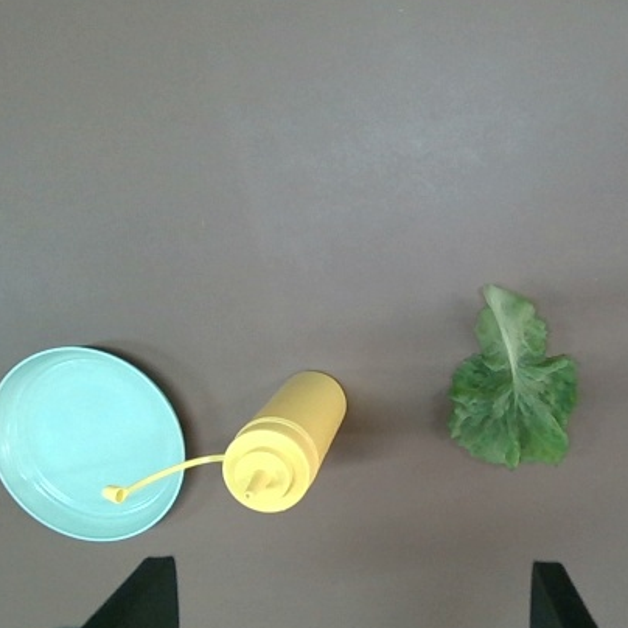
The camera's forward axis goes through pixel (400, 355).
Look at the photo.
<question>Could you work out the 3D offset from the gripper's fingertips to the yellow squeeze bottle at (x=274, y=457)? Three numbers please, in metres, along the camera axes: x forward, y left, z up.</question>
<answer>[0.236, 0.073, -0.008]</answer>
<question>What would the camera-frame (x forward, y left, z up) coordinates of the green lettuce leaf be, in metres, if you shifted the origin to the gripper's fingertips?</question>
<answer>[0.369, -0.110, 0.024]</answer>
